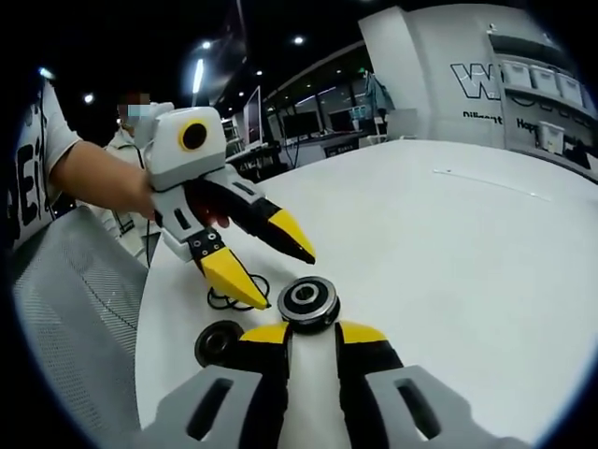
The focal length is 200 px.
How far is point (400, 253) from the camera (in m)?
0.172
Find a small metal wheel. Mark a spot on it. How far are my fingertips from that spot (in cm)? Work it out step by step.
Where the fingertips would meet: at (312, 319), depth ≈ 12.5 cm
Small metal wheel: at (308, 301), depth ≈ 12.6 cm
Ahead = object depth - fingertip depth = 12.6 - 12.5 = 0.1 cm
Right of the fingertips ≈ -0.3 cm
Down from the fingertips ≈ -1.4 cm
Straight-line distance = √(ahead² + right² + down²) = √(0.1² + (-0.3)² + (-1.4)²) = 1.4 cm
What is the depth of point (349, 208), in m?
0.289
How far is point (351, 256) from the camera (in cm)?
18.8
